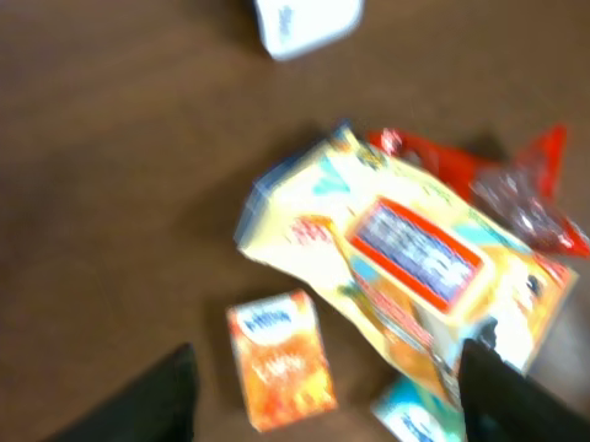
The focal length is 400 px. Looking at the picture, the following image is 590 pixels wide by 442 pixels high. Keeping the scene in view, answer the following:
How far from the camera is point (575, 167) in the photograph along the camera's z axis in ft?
1.079

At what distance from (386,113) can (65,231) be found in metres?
0.263

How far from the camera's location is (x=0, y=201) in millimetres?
304

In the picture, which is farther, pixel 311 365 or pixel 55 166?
pixel 55 166

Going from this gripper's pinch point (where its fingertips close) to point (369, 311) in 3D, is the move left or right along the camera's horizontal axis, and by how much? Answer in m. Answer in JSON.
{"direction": "right", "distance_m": 0.041}

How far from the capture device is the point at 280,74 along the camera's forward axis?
13.31 inches

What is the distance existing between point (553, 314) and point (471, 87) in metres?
0.205

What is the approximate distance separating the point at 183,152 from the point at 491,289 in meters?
0.241

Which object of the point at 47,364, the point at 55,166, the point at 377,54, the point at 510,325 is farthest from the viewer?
the point at 377,54

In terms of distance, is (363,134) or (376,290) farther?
(363,134)

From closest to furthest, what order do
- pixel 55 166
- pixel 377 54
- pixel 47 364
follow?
pixel 47 364 → pixel 55 166 → pixel 377 54

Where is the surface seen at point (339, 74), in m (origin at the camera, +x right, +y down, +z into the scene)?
(0.039, -0.126, 0.341)

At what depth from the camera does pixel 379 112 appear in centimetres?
33.4

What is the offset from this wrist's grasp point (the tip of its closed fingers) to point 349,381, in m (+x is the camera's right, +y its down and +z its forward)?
(0.031, 0.081, 0.187)

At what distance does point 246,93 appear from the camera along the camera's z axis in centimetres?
33.2

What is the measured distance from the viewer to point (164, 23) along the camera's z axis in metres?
0.344

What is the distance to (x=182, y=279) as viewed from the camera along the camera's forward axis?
29.5 centimetres

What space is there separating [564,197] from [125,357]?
36.7cm

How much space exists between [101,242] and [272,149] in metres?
0.143

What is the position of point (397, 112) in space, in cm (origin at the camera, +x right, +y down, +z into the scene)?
(8.8, -9.3, 33.4)

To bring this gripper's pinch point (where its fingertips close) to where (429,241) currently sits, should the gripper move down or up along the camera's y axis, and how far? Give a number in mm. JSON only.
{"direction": "up", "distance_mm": 21}

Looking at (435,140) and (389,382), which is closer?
(389,382)

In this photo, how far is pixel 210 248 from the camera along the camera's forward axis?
0.988 ft

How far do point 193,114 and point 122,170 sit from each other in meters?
0.069

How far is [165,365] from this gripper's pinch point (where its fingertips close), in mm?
36

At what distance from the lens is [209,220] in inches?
12.05

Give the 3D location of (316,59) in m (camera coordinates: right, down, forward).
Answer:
(0.019, -0.139, 0.343)
